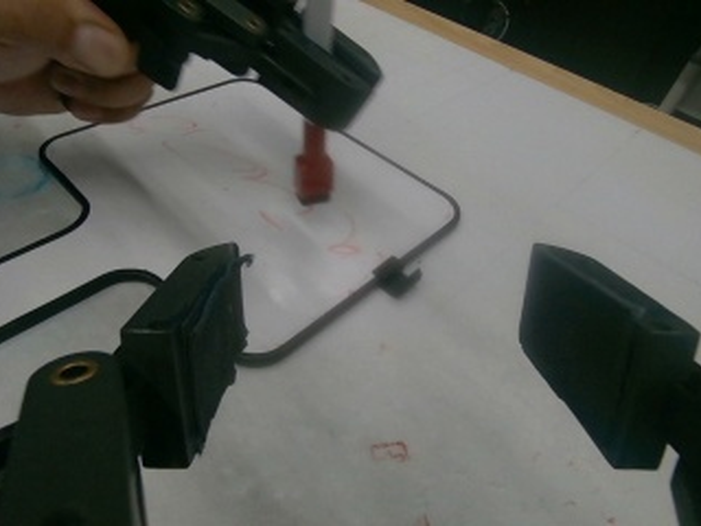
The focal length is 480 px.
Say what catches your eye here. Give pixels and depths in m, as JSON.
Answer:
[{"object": "board", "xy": [156, 176], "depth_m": 0.265}, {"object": "black clip", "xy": [395, 275], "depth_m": 0.235}]

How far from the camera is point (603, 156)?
342mm

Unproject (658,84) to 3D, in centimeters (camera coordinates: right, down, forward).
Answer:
(92.2, -53.5, 142.6)

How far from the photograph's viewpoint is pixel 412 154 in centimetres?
31.6

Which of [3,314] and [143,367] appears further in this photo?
[3,314]

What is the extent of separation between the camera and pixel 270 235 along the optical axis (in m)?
0.244

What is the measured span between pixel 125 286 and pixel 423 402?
140mm

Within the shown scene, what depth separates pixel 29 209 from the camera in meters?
0.241

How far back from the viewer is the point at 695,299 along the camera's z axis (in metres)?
0.253

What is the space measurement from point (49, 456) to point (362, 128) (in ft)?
1.001

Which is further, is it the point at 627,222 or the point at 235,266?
the point at 627,222

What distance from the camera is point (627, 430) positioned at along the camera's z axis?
75 mm

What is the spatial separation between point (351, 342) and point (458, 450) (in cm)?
6.1

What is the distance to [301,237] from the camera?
24.5 cm

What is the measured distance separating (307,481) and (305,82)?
5.55 inches

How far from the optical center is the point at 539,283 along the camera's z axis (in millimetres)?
96

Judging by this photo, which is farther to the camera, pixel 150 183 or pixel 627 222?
pixel 627 222

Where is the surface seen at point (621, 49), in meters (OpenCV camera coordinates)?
(0.832, -0.658, 1.463)
